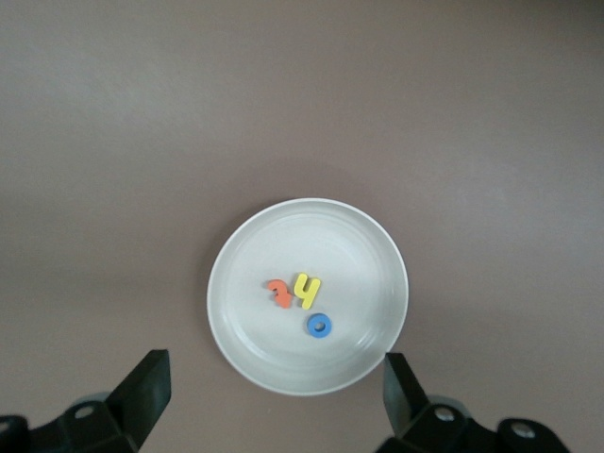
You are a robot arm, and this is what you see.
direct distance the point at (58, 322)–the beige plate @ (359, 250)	307 millimeters
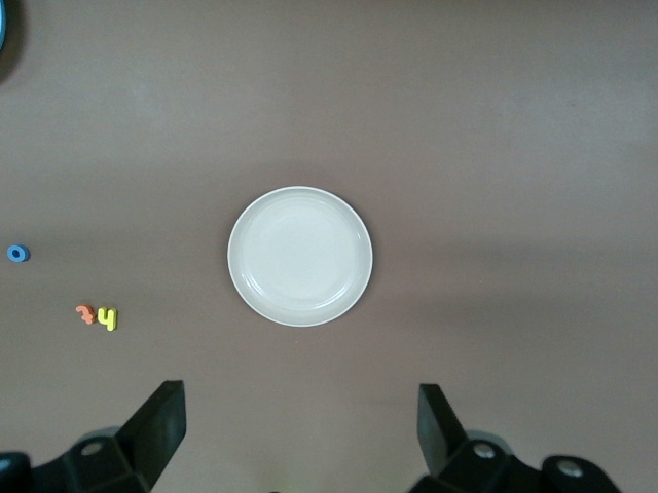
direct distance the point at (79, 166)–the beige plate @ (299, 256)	329 millimeters
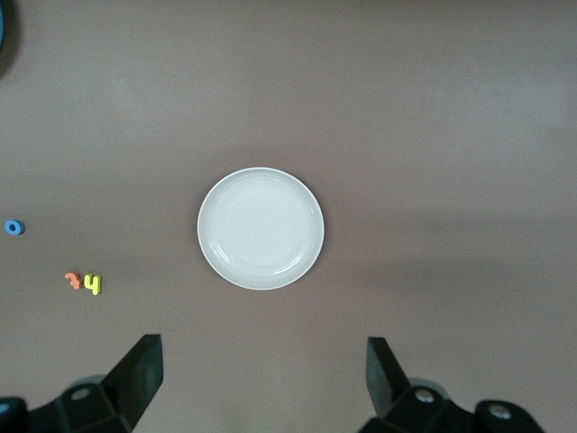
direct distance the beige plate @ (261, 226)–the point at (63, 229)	333 millimeters
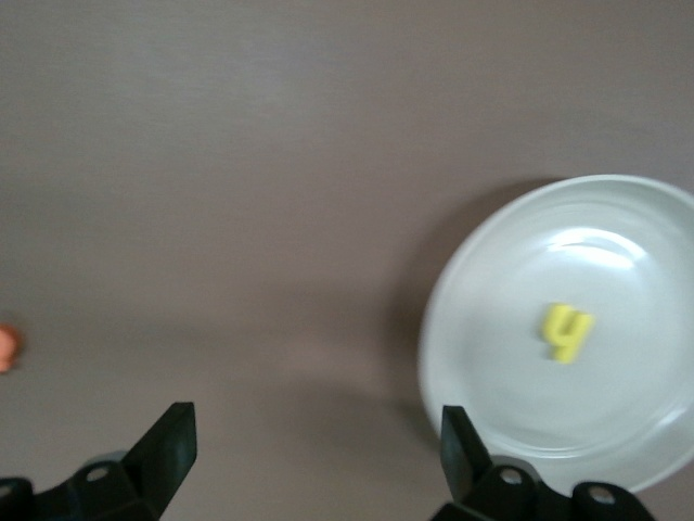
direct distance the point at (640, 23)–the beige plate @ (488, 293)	175 millimeters
